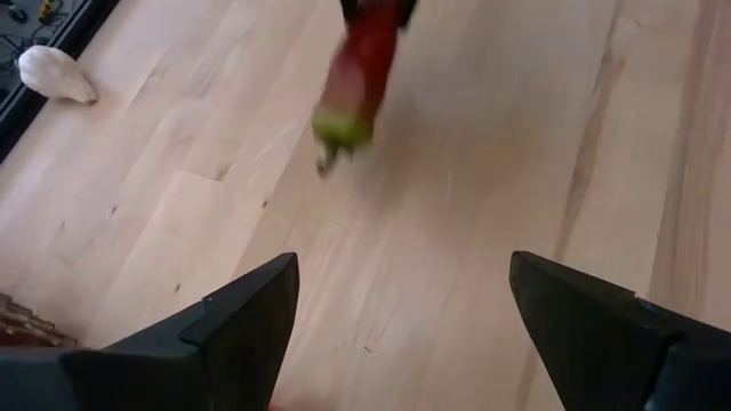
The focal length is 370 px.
quick one: wrist camera frame, up or down for the fingers to point at the white garlic Up
Give the lateral move that would center the gripper on the white garlic. Use cm. 31 centimetres to the left
Wrist camera view: which way, up or down, to aim the gripper at the red pepper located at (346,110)? Up
Left/right offset of the red pepper with respect to the end effector in cm? 2 centimetres to the left
How far must I push the gripper forward so the fingertips line up with the red pepper in cm? 10 centimetres
